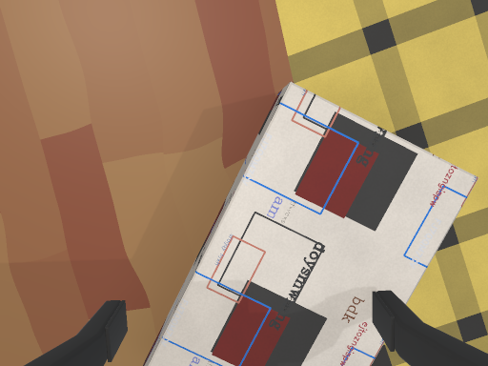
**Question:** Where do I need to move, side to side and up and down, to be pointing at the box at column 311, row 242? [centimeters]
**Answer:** Right by 2.3 cm, then up by 2.3 cm

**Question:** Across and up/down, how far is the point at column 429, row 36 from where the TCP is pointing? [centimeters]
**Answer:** Right by 8.9 cm, then up by 10.7 cm

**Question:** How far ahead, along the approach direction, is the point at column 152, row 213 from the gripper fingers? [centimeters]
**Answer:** 7.5 cm

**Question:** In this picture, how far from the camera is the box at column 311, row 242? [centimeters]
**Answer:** 17.3 cm

